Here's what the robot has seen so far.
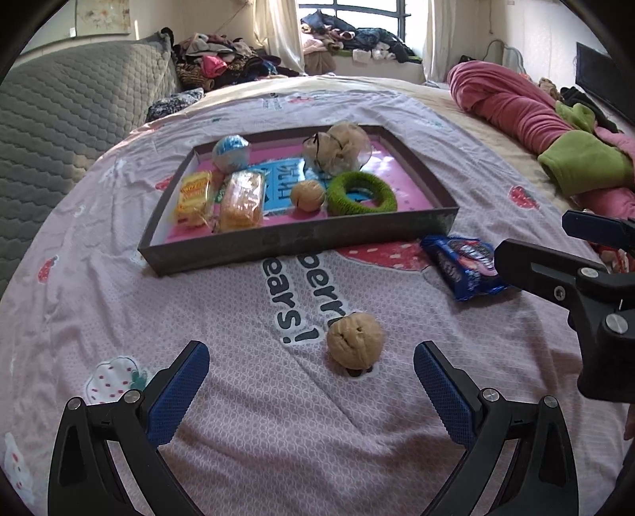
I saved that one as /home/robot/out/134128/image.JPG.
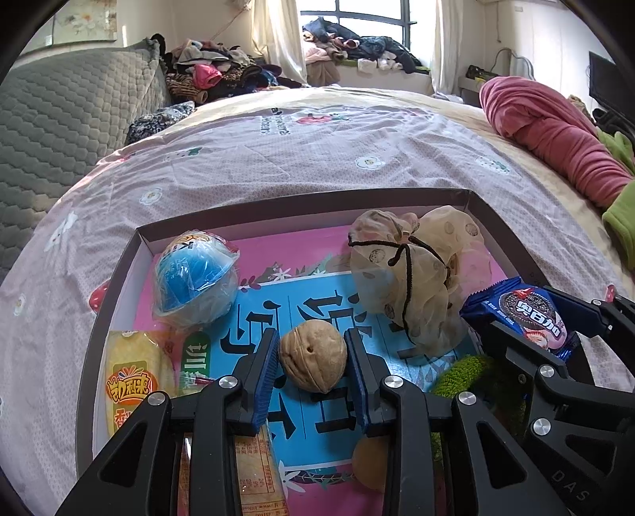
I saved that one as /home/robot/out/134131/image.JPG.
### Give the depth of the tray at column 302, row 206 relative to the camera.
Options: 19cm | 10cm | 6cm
19cm

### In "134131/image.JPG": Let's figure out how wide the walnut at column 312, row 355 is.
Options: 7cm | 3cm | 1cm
3cm

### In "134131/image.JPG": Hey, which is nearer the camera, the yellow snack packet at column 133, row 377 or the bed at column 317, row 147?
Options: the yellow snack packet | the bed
the yellow snack packet

